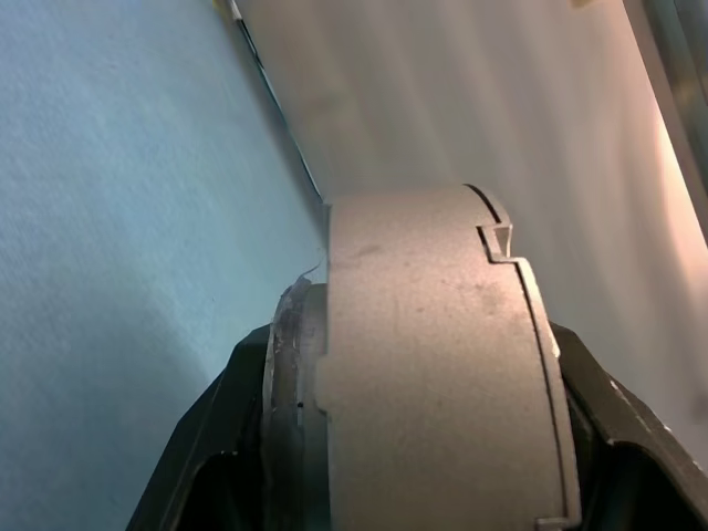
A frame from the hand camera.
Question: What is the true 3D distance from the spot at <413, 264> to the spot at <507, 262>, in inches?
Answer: 0.6

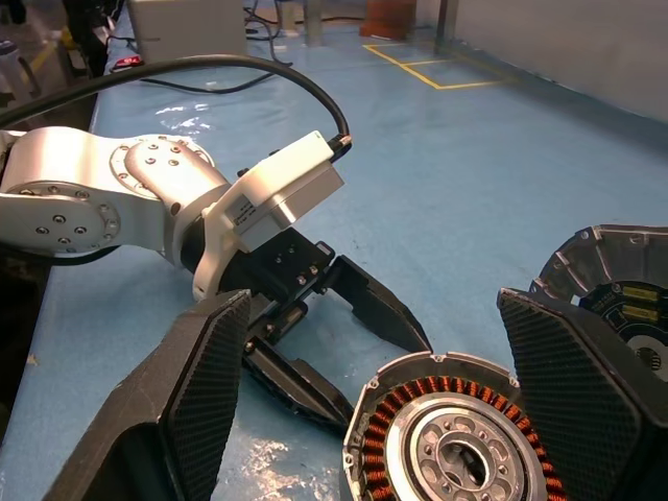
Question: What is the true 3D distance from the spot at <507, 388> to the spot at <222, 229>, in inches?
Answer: 5.9

